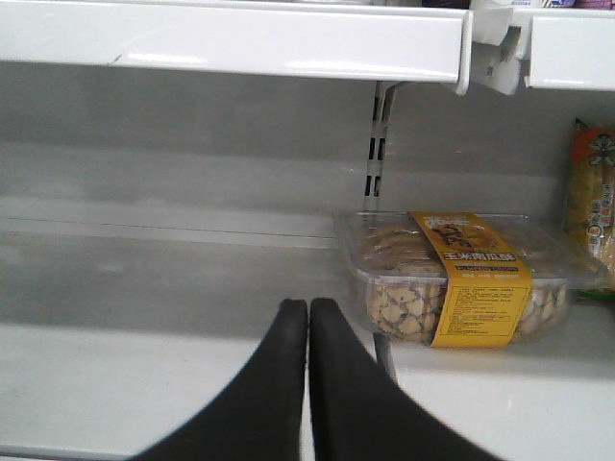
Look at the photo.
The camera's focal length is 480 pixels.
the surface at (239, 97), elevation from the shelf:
8 in.
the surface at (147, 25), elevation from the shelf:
12 in.
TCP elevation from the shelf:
9 in.
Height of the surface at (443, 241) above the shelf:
4 in.
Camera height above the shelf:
12 in.
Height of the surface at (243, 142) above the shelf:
6 in.
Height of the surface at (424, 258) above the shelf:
4 in.
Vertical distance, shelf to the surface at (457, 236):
4 in.
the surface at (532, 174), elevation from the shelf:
5 in.
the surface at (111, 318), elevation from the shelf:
0 in.
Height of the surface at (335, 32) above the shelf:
12 in.
